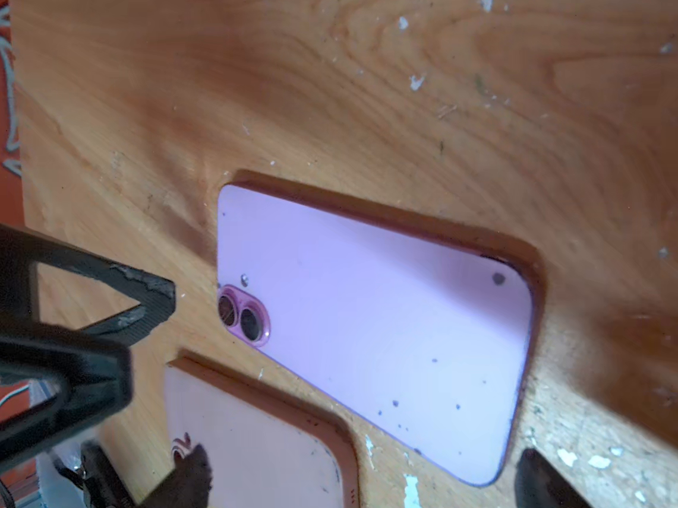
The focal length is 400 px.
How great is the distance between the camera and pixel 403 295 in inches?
5.23

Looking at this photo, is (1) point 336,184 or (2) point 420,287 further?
(1) point 336,184

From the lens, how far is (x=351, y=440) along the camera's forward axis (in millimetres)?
171

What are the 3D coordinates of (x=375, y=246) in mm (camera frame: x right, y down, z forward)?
(13, -3, 137)

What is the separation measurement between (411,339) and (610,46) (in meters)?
0.094

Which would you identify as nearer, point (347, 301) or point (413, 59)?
point (413, 59)

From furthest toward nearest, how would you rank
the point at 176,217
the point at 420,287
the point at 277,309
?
the point at 176,217 > the point at 277,309 > the point at 420,287

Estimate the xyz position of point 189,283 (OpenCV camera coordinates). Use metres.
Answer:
(-0.086, 0.016, 0.240)

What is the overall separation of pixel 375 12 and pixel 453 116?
0.043 meters

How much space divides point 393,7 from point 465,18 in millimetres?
26

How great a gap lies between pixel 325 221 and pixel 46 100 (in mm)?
328

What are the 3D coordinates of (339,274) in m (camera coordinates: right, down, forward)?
(0.001, 0.007, 0.151)

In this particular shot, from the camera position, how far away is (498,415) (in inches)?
4.62

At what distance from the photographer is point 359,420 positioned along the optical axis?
166 mm

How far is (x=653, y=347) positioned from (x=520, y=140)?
0.058 meters

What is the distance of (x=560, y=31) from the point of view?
9.5 centimetres

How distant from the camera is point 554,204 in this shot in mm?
103

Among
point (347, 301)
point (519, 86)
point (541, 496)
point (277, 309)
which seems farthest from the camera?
point (277, 309)

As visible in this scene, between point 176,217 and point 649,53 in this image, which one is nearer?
point 649,53

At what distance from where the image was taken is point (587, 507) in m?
0.072

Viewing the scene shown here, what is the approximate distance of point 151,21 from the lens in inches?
8.63

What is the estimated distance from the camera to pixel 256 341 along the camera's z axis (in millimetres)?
193

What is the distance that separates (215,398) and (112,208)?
6.21 inches
